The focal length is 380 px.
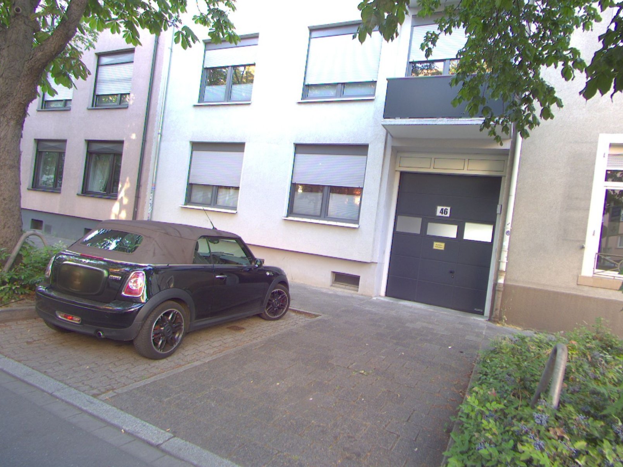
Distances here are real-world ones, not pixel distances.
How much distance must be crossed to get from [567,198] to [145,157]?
1187cm

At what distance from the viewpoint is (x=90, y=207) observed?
14051 mm

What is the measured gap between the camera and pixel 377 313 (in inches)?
294

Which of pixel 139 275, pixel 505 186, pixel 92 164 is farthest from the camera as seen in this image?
pixel 92 164

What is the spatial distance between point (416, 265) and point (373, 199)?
6.17ft

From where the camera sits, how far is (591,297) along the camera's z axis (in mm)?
6858

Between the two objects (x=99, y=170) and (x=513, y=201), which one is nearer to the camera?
(x=513, y=201)

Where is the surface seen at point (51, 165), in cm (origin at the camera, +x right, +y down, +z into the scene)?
(-1053, -266, 1649)

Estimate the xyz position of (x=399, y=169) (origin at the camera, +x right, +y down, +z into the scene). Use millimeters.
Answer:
(2176, -1510, 9369)

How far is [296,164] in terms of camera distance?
33.6 feet

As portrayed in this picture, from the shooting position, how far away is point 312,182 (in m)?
9.98

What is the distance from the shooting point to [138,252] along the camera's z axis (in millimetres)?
4299

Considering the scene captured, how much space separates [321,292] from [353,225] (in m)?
1.77

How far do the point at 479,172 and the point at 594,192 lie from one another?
2223mm

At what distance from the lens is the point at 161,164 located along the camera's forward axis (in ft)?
41.0

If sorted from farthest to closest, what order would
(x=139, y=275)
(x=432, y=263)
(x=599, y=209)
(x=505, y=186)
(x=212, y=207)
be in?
(x=212, y=207) > (x=432, y=263) > (x=505, y=186) > (x=599, y=209) > (x=139, y=275)

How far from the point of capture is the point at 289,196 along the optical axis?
10256 millimetres

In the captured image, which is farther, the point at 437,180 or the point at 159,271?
the point at 437,180

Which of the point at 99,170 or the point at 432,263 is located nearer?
the point at 432,263

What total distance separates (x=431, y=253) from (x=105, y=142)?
11.8 meters

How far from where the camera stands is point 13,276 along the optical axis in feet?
17.5

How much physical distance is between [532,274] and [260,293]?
5425 millimetres

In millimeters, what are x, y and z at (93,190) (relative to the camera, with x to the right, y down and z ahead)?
(-8057, -1512, 14882)
